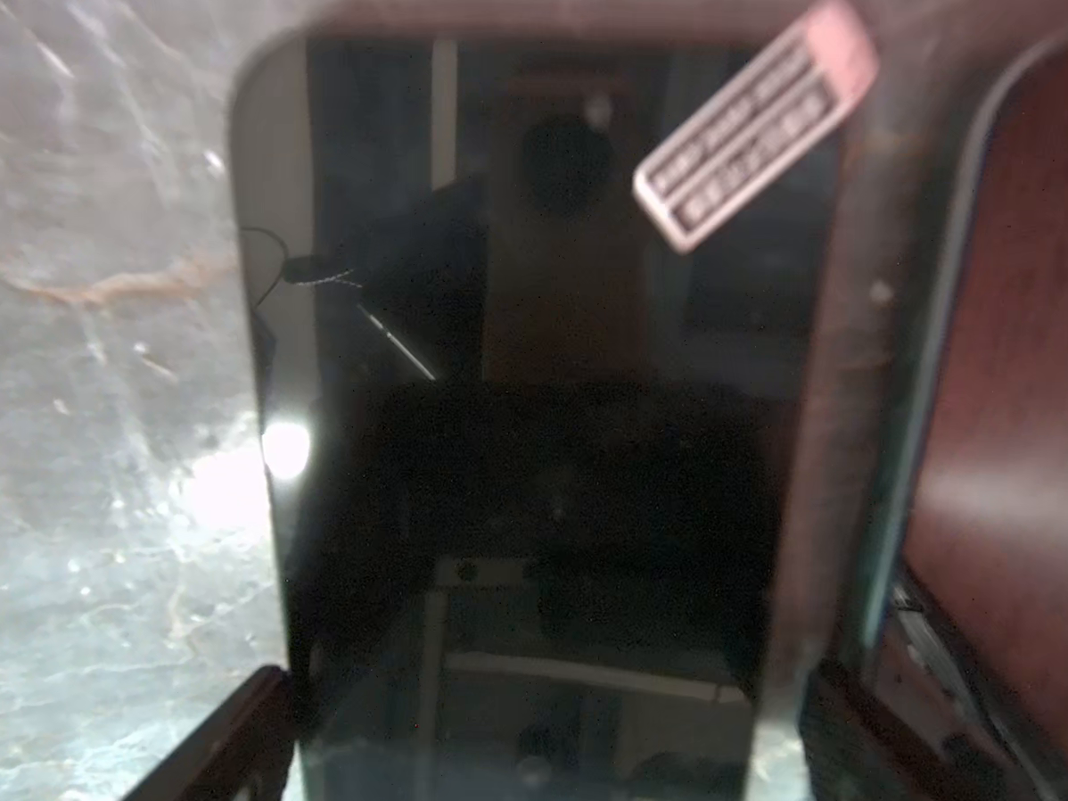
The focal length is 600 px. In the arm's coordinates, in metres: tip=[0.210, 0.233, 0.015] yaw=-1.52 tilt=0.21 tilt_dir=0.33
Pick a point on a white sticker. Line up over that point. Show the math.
White sticker: at (678, 183)
Where the gripper would land: (535, 686)
Offset right in the image ≈ 0.018 m
Offset up in the image ≈ 0.074 m
Image right, in the arm's axes = (cos(yaw), sin(yaw)) = (cos(-1.52), sin(-1.52)) = (0.051, -0.999)
Image up, in the arm's axes = (-sin(yaw), cos(yaw)) = (0.999, 0.051)
Move = offset right × image right + offset up × image up = 0.018 × (0.051, -0.999) + 0.074 × (0.999, 0.051) = (0.075, -0.014) m
Goal = tip + move = (0.210, 0.233) + (0.075, -0.014) = (0.285, 0.219) m
Length of the move = √(0.075² + (-0.014)²) = 0.076 m
Lined up before the move (within 0.02 m)? 0.076 ≥ 0.02, so no
